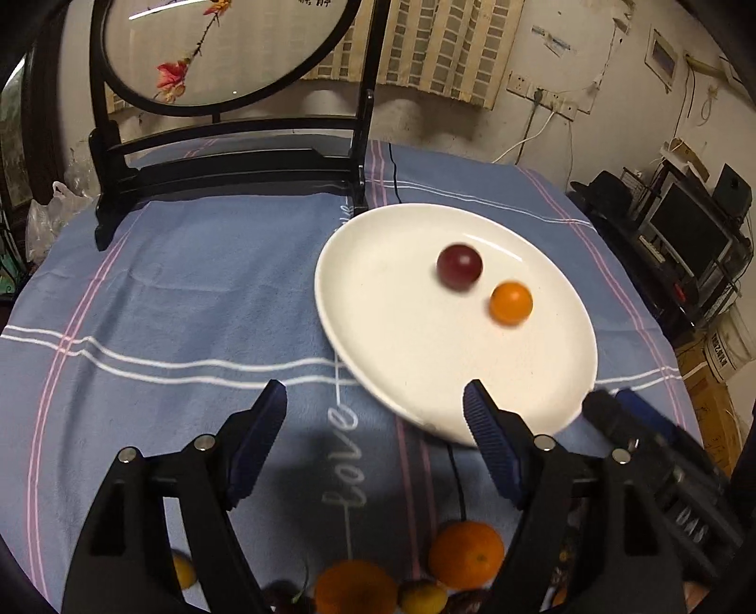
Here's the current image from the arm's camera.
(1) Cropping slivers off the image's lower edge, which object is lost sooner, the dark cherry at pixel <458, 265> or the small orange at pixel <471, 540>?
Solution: the small orange
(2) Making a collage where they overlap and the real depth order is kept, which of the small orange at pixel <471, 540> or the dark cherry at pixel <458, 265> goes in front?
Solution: the small orange
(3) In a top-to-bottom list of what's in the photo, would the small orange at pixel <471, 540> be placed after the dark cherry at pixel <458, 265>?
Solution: yes
